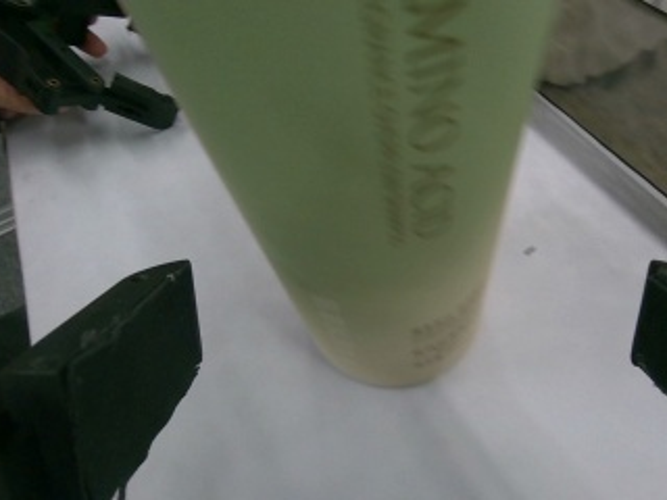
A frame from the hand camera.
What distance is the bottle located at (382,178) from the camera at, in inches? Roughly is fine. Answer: around 3 inches
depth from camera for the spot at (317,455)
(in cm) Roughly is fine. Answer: around 18 centimetres
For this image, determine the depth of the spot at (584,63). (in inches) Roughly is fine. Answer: around 9 inches
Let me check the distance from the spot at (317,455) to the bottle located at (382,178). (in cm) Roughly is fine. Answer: around 14 centimetres
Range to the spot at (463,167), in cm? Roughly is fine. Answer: around 8 centimetres
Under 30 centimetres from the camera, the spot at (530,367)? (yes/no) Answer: yes
